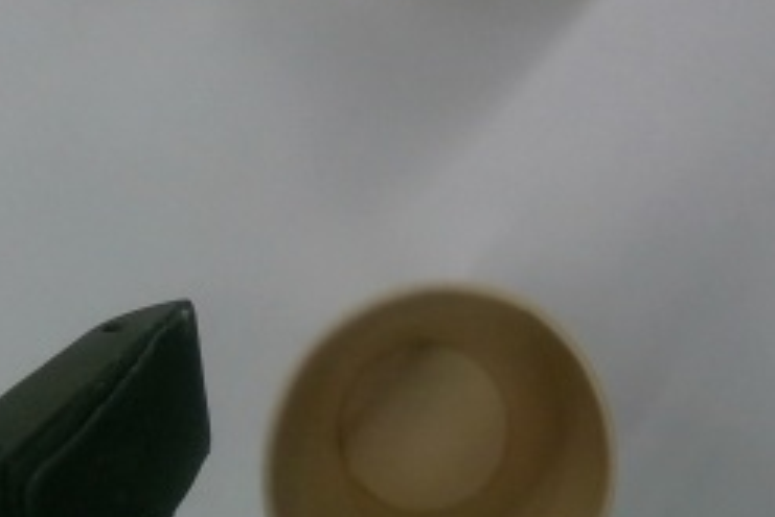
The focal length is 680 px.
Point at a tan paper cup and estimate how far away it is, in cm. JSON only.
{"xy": [440, 455], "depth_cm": 21.8}
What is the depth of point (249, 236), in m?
0.222
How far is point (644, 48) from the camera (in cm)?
24.1
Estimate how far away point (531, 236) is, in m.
0.230
